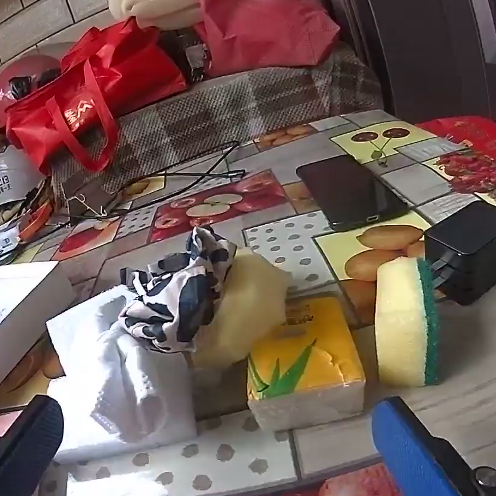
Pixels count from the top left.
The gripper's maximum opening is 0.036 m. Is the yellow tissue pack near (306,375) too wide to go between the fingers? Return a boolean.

true

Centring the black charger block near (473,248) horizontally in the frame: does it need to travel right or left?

left

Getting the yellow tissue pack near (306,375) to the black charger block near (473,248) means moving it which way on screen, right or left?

right

